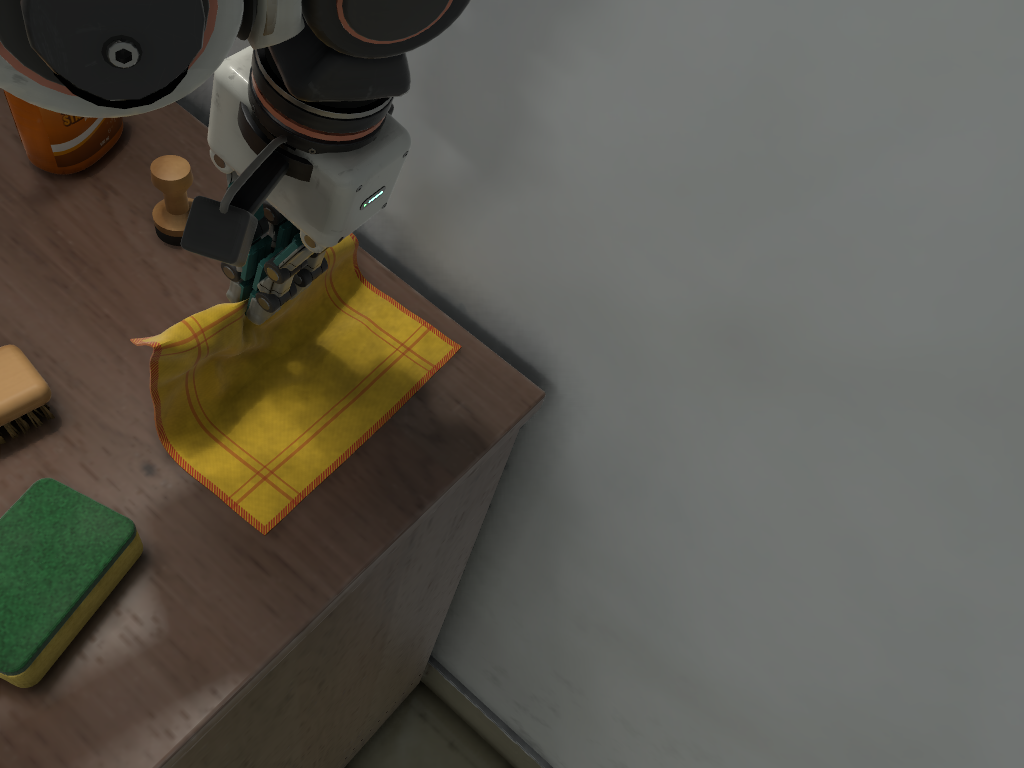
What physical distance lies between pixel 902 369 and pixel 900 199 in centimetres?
9.5

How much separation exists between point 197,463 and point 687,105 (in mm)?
361

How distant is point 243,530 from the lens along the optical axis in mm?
505

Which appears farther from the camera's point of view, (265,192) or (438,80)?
(438,80)

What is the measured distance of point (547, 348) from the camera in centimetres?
60.1

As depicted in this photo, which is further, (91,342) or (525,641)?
(525,641)

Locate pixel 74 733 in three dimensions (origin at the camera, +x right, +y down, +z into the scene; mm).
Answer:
(-226, 181, 426)

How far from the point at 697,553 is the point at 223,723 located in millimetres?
352

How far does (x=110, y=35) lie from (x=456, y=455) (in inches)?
14.46

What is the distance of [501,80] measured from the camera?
18.91 inches

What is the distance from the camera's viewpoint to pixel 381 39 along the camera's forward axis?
12.41 inches

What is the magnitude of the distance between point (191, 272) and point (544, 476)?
32.5 cm

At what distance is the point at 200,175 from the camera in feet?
2.175

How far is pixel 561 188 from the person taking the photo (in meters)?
0.500

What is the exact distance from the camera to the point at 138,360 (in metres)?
0.557

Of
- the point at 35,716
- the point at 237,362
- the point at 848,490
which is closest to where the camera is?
the point at 35,716

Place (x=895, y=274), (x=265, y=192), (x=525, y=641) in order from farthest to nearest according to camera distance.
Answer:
1. (x=525, y=641)
2. (x=895, y=274)
3. (x=265, y=192)

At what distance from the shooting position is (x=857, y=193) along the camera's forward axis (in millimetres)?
384

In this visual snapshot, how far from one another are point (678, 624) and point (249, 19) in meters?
0.588

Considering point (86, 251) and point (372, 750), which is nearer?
point (86, 251)

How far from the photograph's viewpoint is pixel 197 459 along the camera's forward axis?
0.523 metres

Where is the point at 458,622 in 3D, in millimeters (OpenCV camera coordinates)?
(-68, 303, 1049)

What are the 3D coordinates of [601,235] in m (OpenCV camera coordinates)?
(0.054, -0.090, 0.502)
